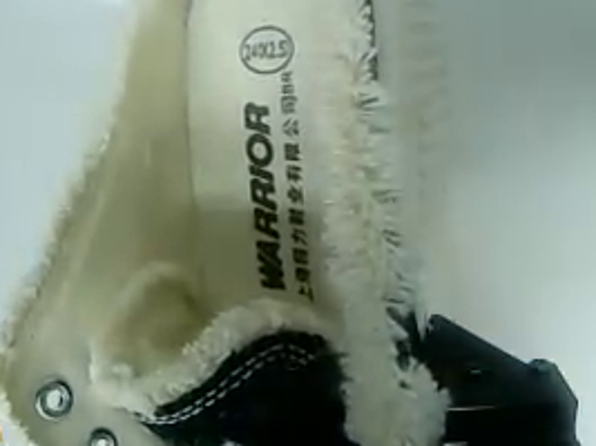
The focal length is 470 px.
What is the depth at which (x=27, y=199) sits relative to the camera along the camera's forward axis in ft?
0.767

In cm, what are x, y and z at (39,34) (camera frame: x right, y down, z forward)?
(-15.9, -9.9, 23.1)

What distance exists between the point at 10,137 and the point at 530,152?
0.855ft

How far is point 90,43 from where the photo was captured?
26.3 centimetres

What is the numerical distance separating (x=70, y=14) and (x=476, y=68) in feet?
0.780

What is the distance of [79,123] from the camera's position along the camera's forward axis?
0.262 metres

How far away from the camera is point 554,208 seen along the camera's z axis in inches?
6.63

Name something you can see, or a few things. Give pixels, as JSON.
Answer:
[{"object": "fleece-lined shoe", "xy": [139, 306]}, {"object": "insole", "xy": [266, 150]}]

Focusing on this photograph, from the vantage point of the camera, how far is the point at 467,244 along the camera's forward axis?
0.191m

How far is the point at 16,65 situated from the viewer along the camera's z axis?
22.2 centimetres

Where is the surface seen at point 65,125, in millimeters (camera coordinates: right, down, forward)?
(-141, -50, 254)

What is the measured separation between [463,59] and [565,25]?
46 millimetres

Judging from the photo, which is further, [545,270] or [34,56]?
[34,56]

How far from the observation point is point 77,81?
25.8cm

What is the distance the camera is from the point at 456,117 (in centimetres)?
18.6

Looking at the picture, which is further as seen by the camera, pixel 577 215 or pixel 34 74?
pixel 34 74
